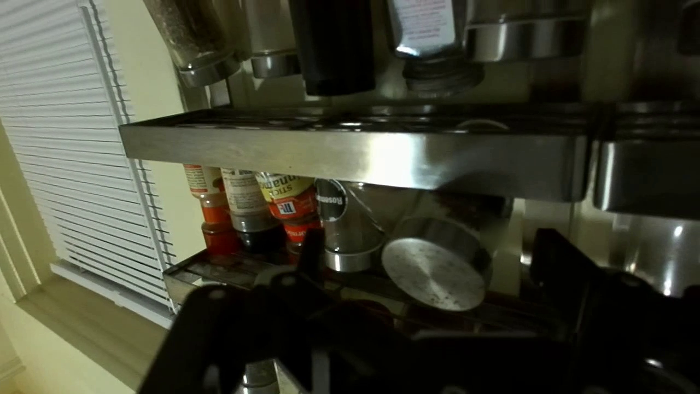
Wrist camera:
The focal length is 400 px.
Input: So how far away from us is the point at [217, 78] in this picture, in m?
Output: approximately 0.301 m
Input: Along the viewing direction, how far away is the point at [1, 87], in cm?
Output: approximately 81.8 cm
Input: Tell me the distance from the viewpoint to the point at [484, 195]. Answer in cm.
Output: approximately 15.9 cm
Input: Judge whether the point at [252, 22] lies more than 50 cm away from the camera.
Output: no
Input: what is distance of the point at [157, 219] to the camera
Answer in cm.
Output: approximately 64.1 cm
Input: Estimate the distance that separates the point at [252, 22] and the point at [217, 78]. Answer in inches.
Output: approximately 2.7 in
